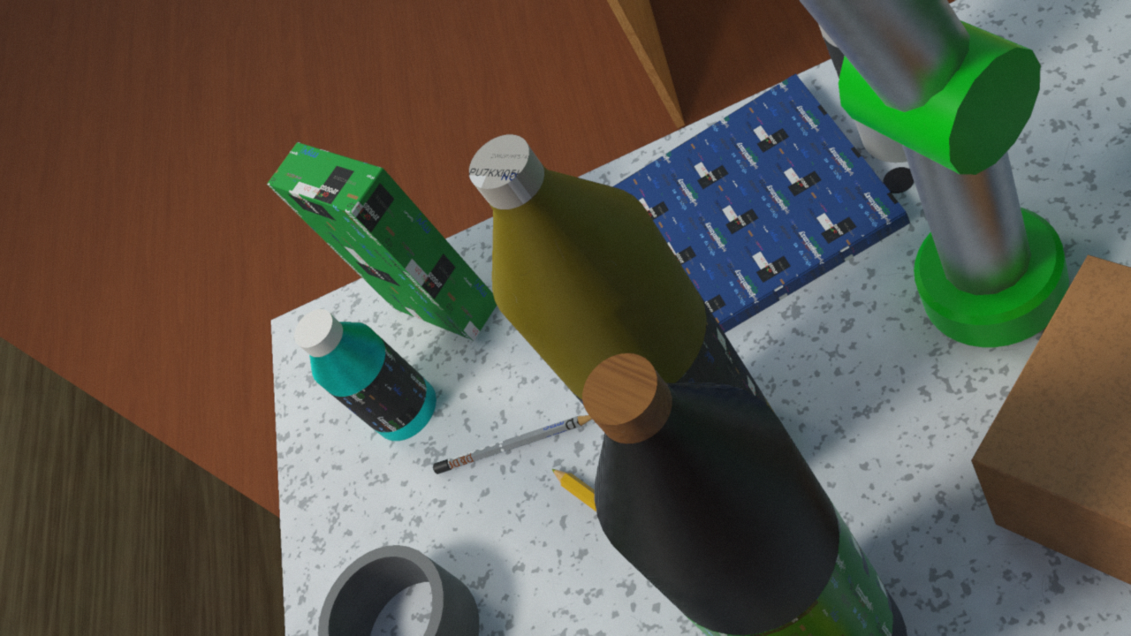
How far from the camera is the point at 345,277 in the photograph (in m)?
2.245

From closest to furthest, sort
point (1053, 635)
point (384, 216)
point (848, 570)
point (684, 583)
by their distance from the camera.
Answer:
point (684, 583)
point (848, 570)
point (1053, 635)
point (384, 216)

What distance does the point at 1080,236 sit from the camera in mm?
753

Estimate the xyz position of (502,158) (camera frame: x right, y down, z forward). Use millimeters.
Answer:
(-28, -71, 545)

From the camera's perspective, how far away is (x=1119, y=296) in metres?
0.629

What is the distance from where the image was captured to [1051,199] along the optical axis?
0.775 meters

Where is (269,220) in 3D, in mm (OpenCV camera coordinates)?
(-586, -194, 2424)

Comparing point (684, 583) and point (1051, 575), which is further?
point (1051, 575)

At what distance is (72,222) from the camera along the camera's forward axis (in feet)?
8.903

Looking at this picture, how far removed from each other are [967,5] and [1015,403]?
0.381 m

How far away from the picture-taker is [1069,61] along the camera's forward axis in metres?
0.823

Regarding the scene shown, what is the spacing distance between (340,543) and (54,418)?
31.4 cm

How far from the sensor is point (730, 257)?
84.2 cm

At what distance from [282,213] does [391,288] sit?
1577 mm

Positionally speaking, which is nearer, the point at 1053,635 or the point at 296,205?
the point at 1053,635

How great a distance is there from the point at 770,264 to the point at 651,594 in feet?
0.771

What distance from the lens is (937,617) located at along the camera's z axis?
671mm
